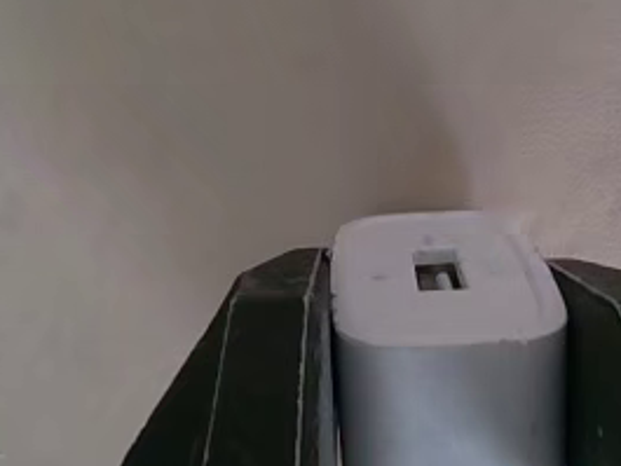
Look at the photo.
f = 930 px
the spot at x=540, y=310 vs the spot at x=26, y=132 closest:
the spot at x=540, y=310
farther of the spot at x=244, y=434 and the spot at x=167, y=87:
the spot at x=167, y=87
camera range to the spot at x=315, y=289:
85 millimetres
estimated depth of the spot at x=401, y=249:
97 millimetres
distance from camera to the spot at x=127, y=282:
127 millimetres
straight-line distance the spot at x=167, y=87 to the spot at x=26, y=132:
20 millimetres
